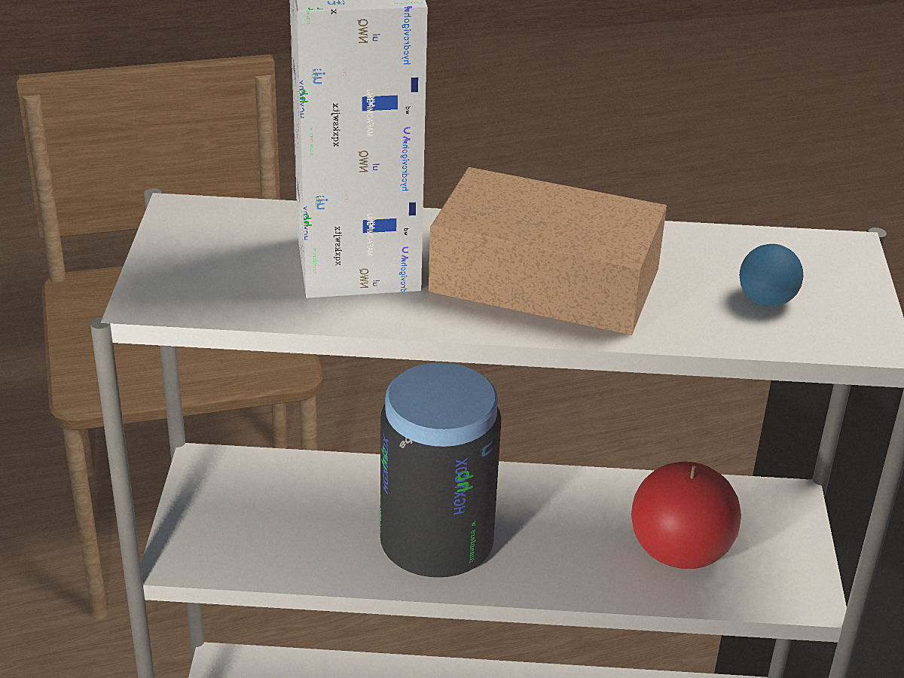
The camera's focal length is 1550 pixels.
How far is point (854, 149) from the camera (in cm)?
413.9
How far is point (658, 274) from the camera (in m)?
1.013
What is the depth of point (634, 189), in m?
3.938
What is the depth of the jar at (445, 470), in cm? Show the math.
Physical span ≈ 8.0 cm
Edge pixels: (380, 470), (497, 470)
Apparent span = 497 - 380 = 117 px
Distance = focal length × physical span / apparent span = 1550 × 8.0 / 117 = 106.0 cm
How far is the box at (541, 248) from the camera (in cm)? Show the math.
Physical span ≈ 14.9 cm
Edge pixels: (430, 226), (657, 271)
Apparent span = √((657 - 430)² + (271 - 226)²) = 231 px
Distance = focal length × physical span / apparent span = 1550 × 14.9 / 231 = 100.0 cm
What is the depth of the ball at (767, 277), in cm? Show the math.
Physical span ≈ 3.9 cm
Edge pixels: (748, 297), (793, 252)
Apparent span = √((793 - 748)² + (297 - 252)²) = 64 px
Distance = focal length × physical span / apparent span = 1550 × 3.9 / 64 = 94.5 cm
